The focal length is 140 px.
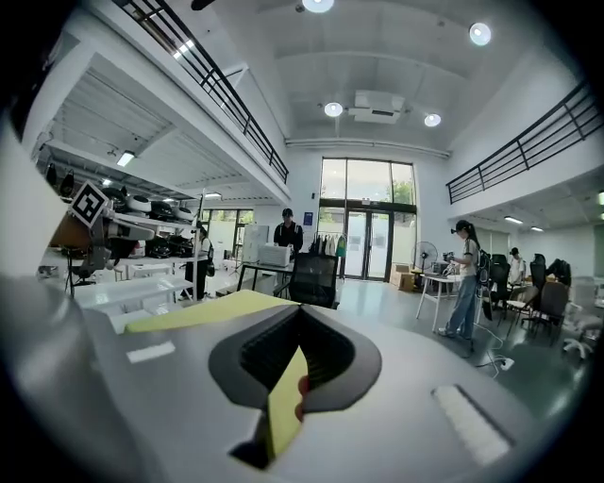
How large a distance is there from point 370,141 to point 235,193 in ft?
16.129

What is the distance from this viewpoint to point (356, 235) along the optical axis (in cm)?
450.1

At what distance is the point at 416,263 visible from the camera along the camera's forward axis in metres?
3.890

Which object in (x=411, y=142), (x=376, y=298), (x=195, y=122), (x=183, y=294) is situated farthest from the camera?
(x=411, y=142)

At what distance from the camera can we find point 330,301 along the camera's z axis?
135.1cm

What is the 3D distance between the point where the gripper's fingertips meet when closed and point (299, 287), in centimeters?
141.8

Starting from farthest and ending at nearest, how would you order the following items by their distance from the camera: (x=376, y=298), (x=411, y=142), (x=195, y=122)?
(x=411, y=142), (x=376, y=298), (x=195, y=122)

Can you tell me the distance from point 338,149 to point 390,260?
427.4 centimetres

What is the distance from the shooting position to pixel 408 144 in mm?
3694

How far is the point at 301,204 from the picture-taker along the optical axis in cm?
474.0

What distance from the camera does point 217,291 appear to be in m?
2.733

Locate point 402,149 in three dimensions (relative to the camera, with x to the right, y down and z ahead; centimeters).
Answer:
(344.7, -300.1, 391.3)

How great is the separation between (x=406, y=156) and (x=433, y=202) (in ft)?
6.235

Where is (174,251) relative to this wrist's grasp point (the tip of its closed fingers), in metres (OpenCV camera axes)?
(-1.580, 0.136, 1.302)

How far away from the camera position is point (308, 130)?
463.5 cm

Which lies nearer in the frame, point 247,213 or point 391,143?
point 391,143

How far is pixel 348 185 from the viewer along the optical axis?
182.79 inches

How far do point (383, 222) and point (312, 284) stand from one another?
158.14 inches

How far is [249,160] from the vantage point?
2.447 metres

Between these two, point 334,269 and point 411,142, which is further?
point 411,142

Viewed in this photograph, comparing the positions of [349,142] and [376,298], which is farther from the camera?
[349,142]

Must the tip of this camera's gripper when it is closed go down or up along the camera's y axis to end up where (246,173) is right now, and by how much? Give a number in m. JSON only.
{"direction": "up", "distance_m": 1.286}

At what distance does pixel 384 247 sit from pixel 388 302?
216.4 cm

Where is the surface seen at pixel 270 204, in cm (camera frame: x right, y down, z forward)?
(-114.8, -112.9, 492.4)

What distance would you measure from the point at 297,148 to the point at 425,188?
15.785 feet

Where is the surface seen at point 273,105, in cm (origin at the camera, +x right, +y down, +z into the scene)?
(-83.0, -366.8, 312.8)

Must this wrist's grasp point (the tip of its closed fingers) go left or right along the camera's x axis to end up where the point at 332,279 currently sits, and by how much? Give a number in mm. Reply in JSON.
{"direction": "right", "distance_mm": 308}
